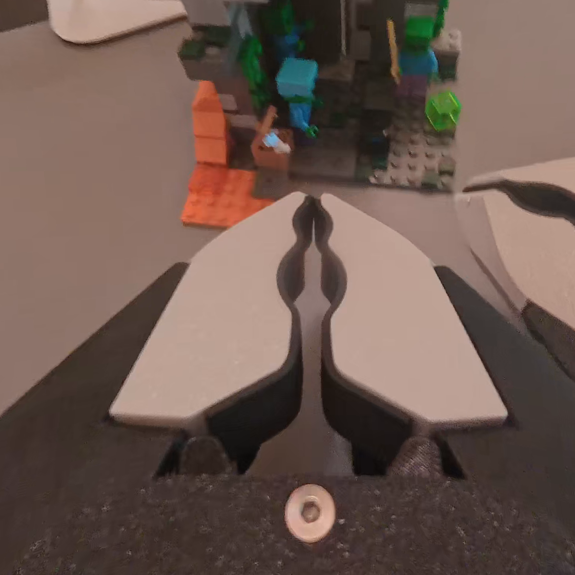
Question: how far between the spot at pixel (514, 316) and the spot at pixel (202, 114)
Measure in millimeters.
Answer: 168

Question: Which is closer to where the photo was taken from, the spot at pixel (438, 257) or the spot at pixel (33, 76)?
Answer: spot at pixel (438, 257)

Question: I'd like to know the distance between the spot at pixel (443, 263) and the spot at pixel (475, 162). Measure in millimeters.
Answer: 59

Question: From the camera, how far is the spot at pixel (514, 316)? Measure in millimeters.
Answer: 169

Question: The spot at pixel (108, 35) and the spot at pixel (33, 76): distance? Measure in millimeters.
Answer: 53

